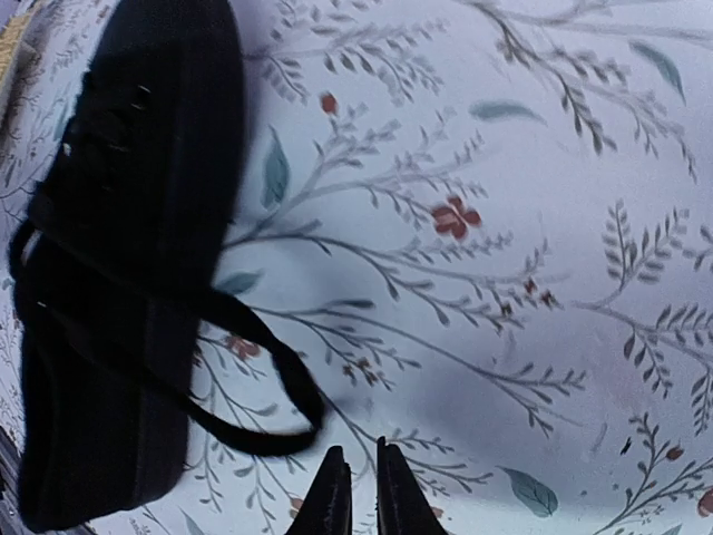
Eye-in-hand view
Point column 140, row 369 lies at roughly 11.7cm from the camera.
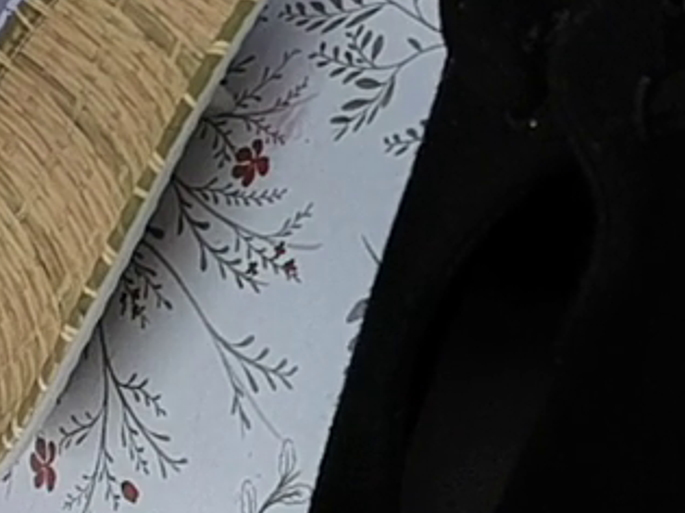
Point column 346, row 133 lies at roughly 19.6cm from the camera.
